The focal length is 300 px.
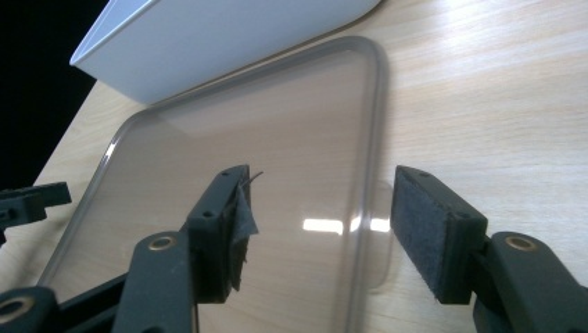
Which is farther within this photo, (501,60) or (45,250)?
(45,250)

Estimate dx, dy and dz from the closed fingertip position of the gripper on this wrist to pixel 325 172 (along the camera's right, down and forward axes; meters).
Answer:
(0.008, -0.005, 0.050)

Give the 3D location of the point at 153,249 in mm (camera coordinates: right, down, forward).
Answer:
(-30, 18, 65)

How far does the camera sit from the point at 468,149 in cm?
12.8

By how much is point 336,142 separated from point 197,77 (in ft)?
0.579

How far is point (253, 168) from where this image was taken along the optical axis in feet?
0.645

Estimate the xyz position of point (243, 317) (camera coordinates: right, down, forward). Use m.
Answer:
(-0.025, 0.075, 0.151)

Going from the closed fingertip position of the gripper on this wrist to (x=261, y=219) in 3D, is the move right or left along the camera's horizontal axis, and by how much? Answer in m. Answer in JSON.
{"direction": "left", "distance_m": 0.027}

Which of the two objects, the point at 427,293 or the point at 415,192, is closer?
the point at 415,192

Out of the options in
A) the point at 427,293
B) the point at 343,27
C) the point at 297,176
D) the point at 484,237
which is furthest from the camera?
the point at 343,27

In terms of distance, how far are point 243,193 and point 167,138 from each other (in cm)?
22.3

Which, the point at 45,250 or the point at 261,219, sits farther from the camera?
the point at 45,250

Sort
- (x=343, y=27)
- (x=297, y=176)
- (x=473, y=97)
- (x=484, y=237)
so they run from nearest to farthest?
(x=484, y=237)
(x=473, y=97)
(x=297, y=176)
(x=343, y=27)

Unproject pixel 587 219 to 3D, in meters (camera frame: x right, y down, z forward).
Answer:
(0.096, 0.017, 0.098)

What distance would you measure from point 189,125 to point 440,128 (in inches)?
8.21

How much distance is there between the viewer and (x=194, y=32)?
0.750 feet

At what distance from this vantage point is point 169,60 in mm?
266

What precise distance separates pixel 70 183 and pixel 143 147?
0.538 feet

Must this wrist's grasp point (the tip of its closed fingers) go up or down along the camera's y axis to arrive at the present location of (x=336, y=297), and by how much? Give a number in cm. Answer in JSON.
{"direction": "down", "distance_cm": 4.8}

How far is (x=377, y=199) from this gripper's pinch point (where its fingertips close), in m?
0.042

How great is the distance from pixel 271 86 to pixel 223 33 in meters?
0.053

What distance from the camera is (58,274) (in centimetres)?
29.0

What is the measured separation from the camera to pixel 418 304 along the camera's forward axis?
112 mm

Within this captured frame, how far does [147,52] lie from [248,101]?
10.8 centimetres

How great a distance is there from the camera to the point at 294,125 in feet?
0.630

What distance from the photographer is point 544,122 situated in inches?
4.57

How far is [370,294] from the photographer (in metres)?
0.122
